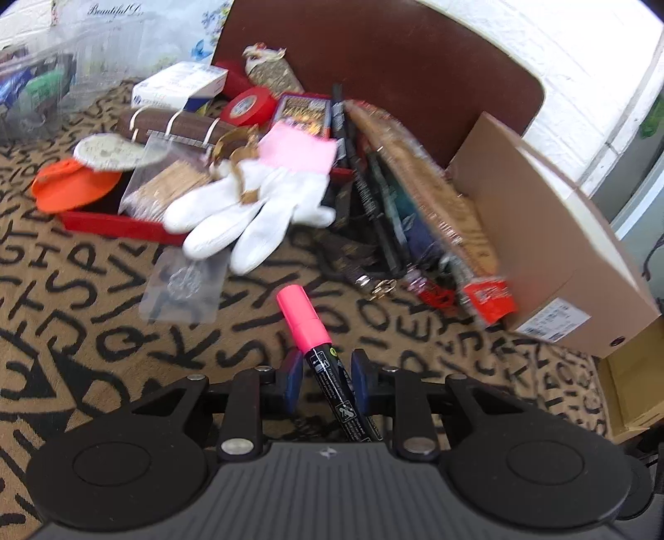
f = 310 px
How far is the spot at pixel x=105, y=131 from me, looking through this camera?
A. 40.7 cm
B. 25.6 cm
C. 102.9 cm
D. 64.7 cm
B
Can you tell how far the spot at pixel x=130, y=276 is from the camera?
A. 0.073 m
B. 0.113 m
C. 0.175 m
C
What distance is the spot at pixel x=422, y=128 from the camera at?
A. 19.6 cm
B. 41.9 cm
B
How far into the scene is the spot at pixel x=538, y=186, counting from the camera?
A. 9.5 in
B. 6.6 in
A
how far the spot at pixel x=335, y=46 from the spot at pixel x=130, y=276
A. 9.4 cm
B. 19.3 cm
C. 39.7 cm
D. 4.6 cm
C
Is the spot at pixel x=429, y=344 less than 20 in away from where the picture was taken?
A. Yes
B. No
A
